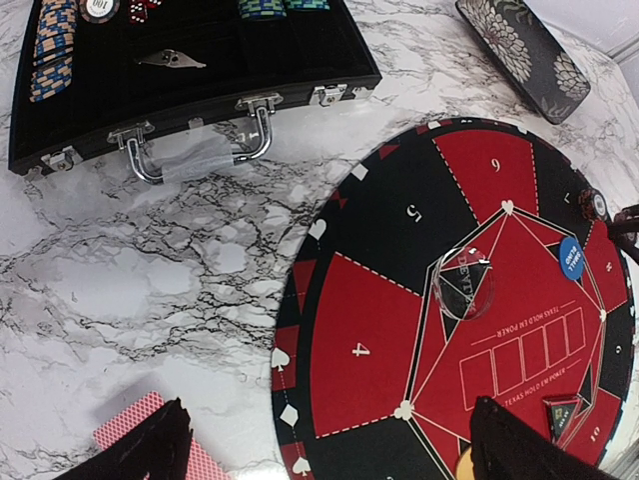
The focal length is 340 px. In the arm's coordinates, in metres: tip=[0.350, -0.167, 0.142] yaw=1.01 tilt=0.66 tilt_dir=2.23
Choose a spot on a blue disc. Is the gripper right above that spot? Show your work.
Blue disc: pixel (571, 254)
Where the gripper would land: (279, 360)
Gap right in the picture ≈ 0.311 m
Gap up in the picture ≈ 0.078 m
Picture right, in the arm's axes = (cos(yaw), sin(yaw)) = (cos(1.01), sin(1.01)) = (0.532, 0.847)
Picture up, in the arm's axes = (-sin(yaw), cos(yaw)) = (-0.847, 0.532)
Move = gap right * picture right + gap up * picture up = 0.311 * (0.532, 0.847) + 0.078 * (-0.847, 0.532) = (0.099, 0.305) m
Goal = tip + move = (0.350, -0.167) + (0.099, 0.305) = (0.449, 0.138) m
Length of the move = sqrt(0.099^2 + 0.305^2) = 0.321 m
Lined up (within 0.02 m)? 0.321 >= 0.02, so no
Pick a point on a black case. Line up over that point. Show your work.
Black case: pixel (307, 57)
Where the gripper would land: (279, 360)
Gap right in the picture ≈ 0.015 m
Gap up in the picture ≈ 0.229 m
Picture right, in the arm's axes = (cos(yaw), sin(yaw)) = (cos(1.01), sin(1.01)) = (0.532, 0.847)
Picture up, in the arm's axes = (-sin(yaw), cos(yaw)) = (-0.847, 0.532)
Move = gap right * picture right + gap up * picture up = 0.015 * (0.532, 0.847) + 0.229 * (-0.847, 0.532) = (-0.186, 0.135) m
Goal = tip + move = (0.350, -0.167) + (-0.186, 0.135) = (0.164, -0.032) m
Length of the move = sqrt((-0.186)^2 + 0.135^2) = 0.230 m
Already lined up (within 0.02 m)? 0.230 >= 0.02, so no
